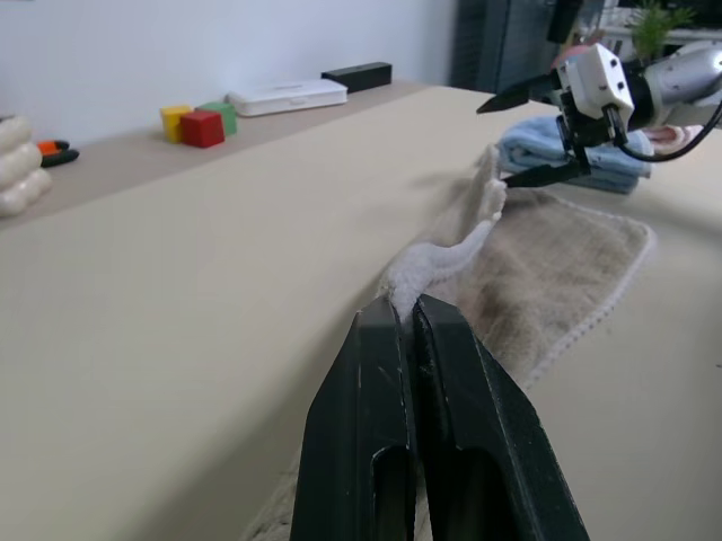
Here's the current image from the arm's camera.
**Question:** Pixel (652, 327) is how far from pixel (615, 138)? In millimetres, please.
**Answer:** 148 millimeters

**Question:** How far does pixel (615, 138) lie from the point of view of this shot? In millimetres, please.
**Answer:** 334 millimeters

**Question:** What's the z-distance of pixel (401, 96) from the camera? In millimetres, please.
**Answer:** 833 millimeters

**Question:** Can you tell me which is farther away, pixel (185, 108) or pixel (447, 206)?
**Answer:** Pixel (185, 108)

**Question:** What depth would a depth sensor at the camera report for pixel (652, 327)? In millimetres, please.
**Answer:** 282 millimeters

